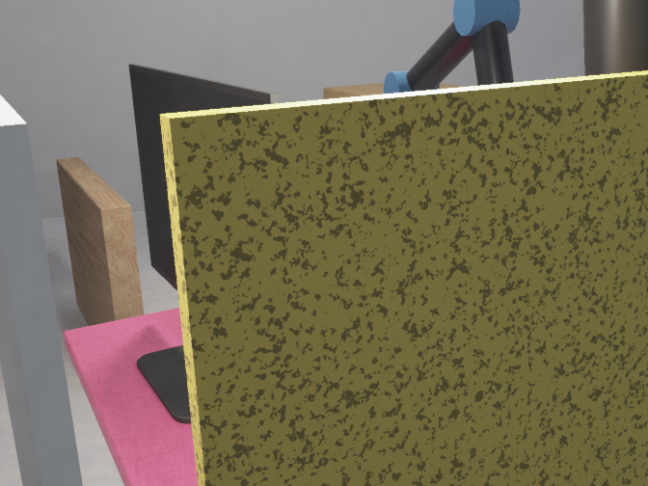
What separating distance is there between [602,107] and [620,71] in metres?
0.381

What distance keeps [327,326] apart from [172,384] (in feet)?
2.062

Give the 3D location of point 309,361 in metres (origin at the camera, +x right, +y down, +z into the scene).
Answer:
(-0.009, 0.074, 0.485)

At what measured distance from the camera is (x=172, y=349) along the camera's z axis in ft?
3.831

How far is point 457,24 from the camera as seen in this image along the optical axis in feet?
4.475

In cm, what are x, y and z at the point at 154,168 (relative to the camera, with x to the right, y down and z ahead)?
(-25.3, -11.2, 116.5)

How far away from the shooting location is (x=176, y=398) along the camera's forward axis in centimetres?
102.1

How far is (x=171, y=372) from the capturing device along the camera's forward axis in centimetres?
109.4

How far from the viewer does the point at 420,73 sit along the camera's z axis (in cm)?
148.1

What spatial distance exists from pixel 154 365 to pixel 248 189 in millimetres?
738

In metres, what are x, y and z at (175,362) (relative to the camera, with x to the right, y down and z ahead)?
(-0.214, 0.173, 1.126)

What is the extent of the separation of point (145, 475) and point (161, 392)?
6.94 inches

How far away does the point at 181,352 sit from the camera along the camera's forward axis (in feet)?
3.794

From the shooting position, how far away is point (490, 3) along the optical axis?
4.288ft

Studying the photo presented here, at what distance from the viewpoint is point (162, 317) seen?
4.315ft

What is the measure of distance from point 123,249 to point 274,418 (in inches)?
71.60

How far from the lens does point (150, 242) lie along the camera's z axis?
1.266 meters
